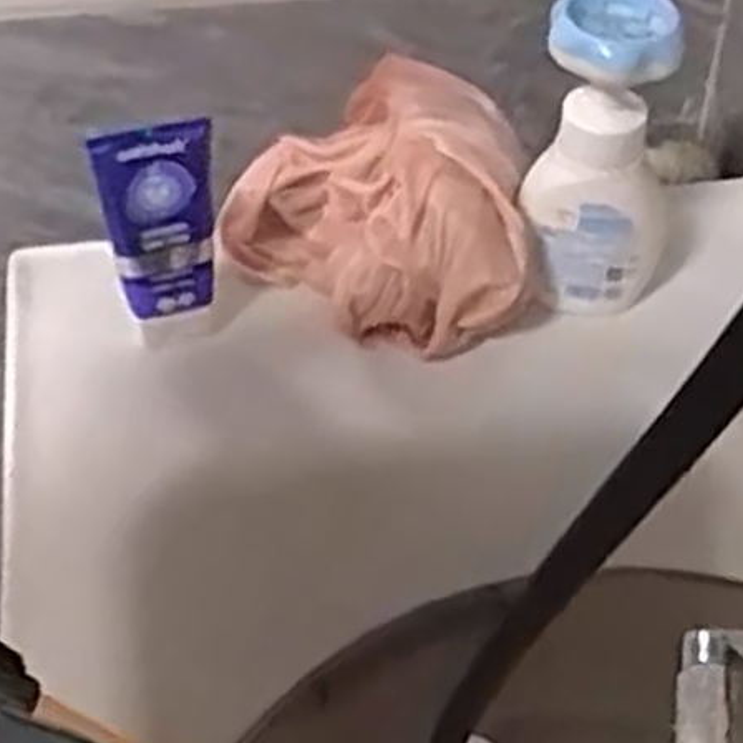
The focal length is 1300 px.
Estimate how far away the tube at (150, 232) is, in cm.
67.6
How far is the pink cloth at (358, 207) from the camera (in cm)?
73.9
